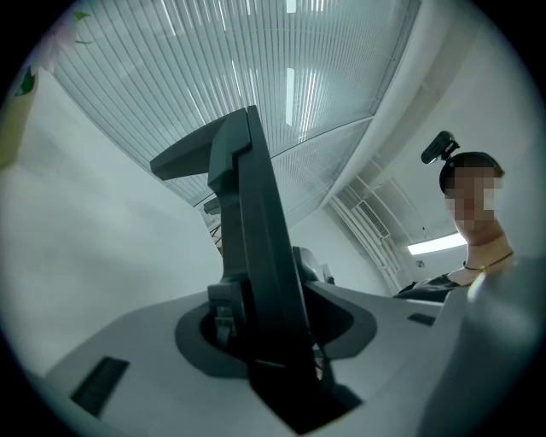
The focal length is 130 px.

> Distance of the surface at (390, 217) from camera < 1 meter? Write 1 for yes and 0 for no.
0
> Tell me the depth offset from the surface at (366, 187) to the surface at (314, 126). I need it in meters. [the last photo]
around -1.73 meters
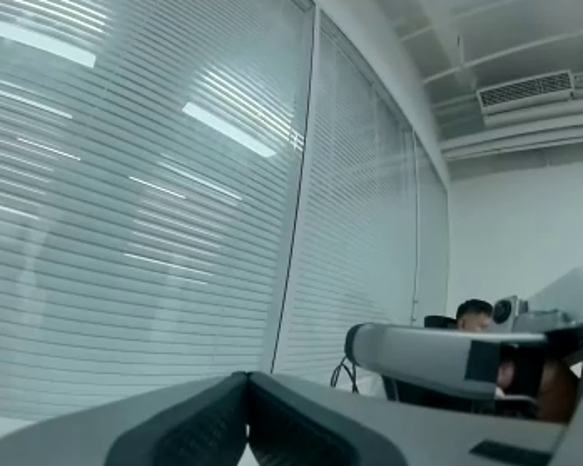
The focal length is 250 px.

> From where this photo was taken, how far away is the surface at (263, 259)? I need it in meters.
around 0.62 meters
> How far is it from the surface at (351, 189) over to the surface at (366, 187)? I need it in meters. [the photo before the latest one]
around 0.40 meters
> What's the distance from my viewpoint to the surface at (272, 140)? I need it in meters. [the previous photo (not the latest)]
around 0.56 meters
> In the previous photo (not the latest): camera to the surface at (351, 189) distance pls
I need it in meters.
around 2.71 meters
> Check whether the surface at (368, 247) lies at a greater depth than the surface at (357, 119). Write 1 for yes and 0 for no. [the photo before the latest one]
1
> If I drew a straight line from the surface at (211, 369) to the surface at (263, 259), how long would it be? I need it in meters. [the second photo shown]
around 0.29 meters
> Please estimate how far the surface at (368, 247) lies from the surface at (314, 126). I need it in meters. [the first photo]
around 2.81 meters
